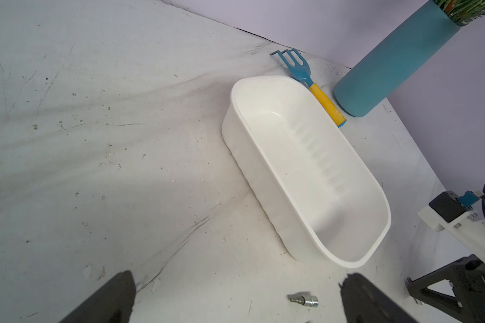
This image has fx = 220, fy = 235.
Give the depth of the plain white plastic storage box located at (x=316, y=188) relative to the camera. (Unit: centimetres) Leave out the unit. 34
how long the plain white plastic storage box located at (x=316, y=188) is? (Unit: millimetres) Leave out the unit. 244
